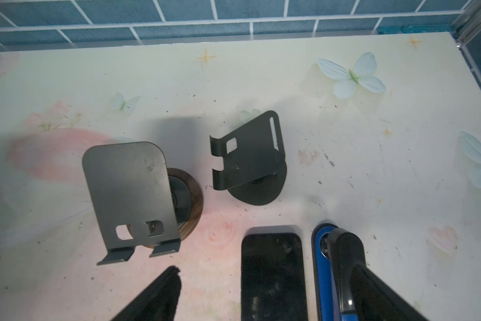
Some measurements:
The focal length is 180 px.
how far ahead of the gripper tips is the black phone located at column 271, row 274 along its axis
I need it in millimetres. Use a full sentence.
The black phone located at column 271, row 274 lies ahead of the gripper tips, along the gripper axis, by 73 millimetres.

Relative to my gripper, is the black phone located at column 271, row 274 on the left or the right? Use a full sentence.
To line up with the black phone located at column 271, row 274, the gripper must shift right.

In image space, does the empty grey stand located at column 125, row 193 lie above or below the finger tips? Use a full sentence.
In the picture, the empty grey stand located at column 125, row 193 is above the finger tips.

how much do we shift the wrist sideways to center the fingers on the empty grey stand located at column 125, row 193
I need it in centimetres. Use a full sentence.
Taken left-right from the claw, the empty grey stand located at column 125, row 193 is located 12.5 centimetres left.

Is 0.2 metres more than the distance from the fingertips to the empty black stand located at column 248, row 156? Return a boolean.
true

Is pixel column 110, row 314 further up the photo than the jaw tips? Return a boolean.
False.

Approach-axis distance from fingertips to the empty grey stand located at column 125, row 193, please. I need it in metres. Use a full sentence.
For the fingertips to be even with the empty grey stand located at column 125, row 193, the arm must advance 0.081 metres.

